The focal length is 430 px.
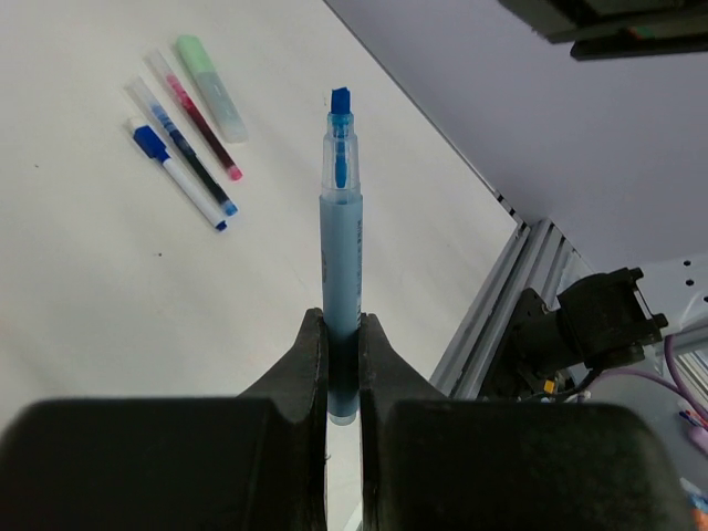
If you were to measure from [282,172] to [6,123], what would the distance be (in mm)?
213

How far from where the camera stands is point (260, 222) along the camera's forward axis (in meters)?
0.379

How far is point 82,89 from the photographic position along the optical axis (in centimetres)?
33.8

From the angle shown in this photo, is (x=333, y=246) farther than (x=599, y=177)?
No

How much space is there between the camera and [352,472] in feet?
1.054

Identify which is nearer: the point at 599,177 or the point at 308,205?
the point at 308,205

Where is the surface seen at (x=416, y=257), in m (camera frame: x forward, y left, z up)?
(0.483, -0.068, 0.014)

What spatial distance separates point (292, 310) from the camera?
1.169ft

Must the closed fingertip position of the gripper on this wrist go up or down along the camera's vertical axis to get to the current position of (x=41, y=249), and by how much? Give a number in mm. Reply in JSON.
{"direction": "up", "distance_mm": 32}

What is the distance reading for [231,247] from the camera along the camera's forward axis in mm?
351

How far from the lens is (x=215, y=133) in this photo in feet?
1.295

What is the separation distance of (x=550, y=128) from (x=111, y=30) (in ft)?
1.938

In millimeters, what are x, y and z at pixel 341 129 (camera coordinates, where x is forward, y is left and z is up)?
(97, 3, 31)

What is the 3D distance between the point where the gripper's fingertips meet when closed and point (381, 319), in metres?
0.261

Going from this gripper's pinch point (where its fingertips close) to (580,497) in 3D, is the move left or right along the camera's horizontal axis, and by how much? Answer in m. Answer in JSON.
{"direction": "right", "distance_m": 0.018}

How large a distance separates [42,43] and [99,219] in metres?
0.162

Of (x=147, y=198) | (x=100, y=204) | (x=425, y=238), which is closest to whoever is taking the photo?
(x=100, y=204)

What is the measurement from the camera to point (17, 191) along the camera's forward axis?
0.906ft

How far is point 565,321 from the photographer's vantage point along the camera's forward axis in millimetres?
441

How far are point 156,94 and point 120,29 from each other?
0.076 m

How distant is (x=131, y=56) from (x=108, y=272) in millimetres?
216

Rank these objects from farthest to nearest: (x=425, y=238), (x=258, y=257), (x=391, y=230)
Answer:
(x=425, y=238) > (x=391, y=230) > (x=258, y=257)

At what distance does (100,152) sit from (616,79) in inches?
25.11

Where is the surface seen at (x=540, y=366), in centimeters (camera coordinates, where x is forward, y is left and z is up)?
(47.7, -20.5, -10.8)

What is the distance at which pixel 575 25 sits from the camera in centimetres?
10.9

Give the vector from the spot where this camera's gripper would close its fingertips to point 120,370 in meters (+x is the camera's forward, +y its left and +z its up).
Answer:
(0.114, 0.143, -0.043)

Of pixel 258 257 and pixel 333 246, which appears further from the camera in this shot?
pixel 258 257
